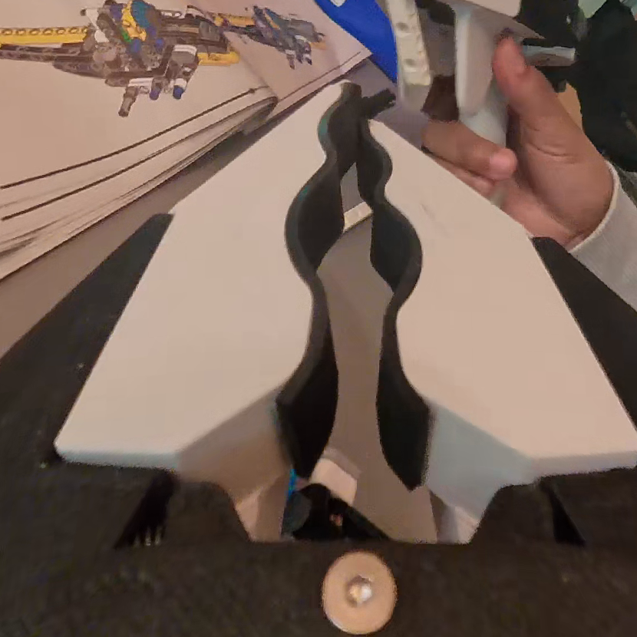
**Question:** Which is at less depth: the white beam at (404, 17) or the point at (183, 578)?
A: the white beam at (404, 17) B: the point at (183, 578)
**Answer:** B

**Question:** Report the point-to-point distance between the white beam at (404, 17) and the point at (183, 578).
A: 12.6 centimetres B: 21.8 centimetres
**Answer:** B

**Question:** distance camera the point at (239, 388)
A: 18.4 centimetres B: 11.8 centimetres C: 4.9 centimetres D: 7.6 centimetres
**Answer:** D

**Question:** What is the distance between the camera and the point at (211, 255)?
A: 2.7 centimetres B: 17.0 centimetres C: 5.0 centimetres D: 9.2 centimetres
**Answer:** D

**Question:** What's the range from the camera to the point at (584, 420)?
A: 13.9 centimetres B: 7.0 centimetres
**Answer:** B

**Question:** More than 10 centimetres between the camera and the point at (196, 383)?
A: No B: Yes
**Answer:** A

